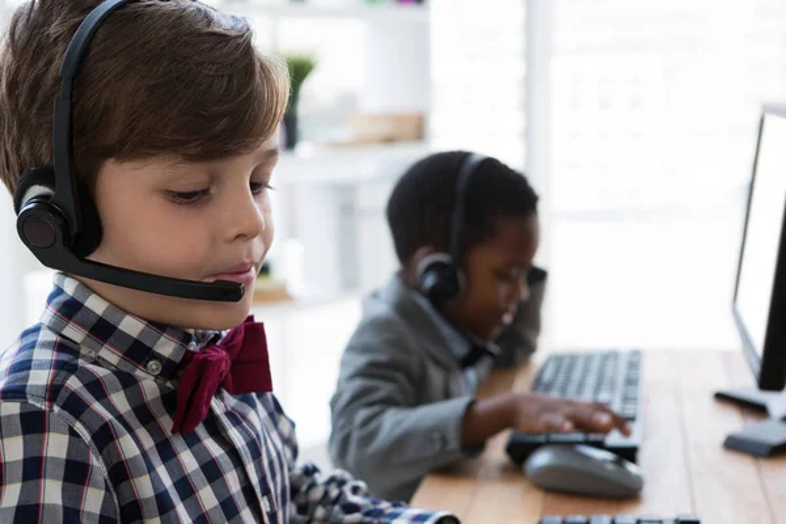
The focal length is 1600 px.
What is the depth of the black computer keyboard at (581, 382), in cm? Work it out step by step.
Edge pixels: (508, 437), (641, 437)
Actual size ≈ 14.1 cm
Apparent size = 641 − 508 = 133 px
Depth = focal length × actual size / apparent size = 1600 × 14.1 / 133 = 169.6 cm
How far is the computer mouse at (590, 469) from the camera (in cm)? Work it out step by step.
Edge pixels: (524, 462), (643, 479)
Actual size ≈ 10.6 cm
Apparent size = √((643 − 524)² + (479 − 462)²) = 120 px
Depth = focal length × actual size / apparent size = 1600 × 10.6 / 120 = 141.3 cm
